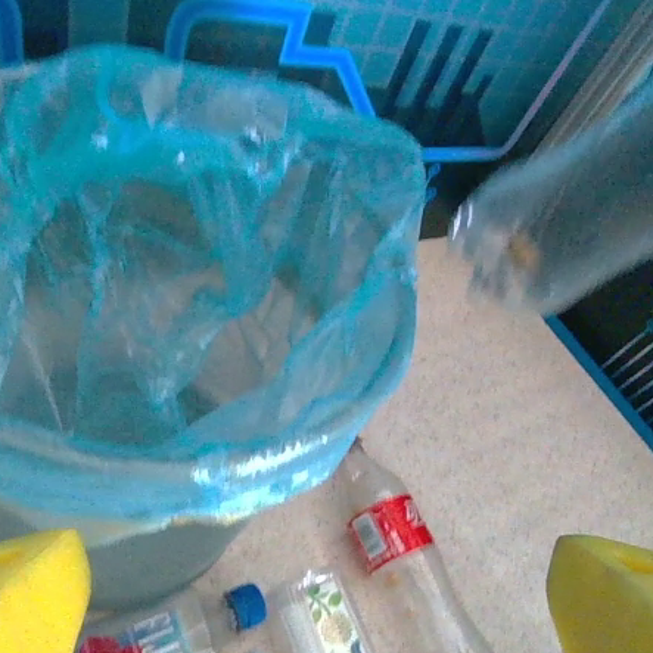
**which one is more distant the blue-capped bottle located at (142, 649) or the red-and-white label located at (388, 531)
Answer in JSON.**
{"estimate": "red-and-white label"}

**Would the red-and-white label located at (388, 531) make it through a 10 cm-wide passage? Answer in JSON.**
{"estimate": true}

**need distance the blue-capped bottle located at (142, 649) to the red-and-white label located at (388, 531)
[centimetres] Answer in JSON.**
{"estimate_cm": 20.2}

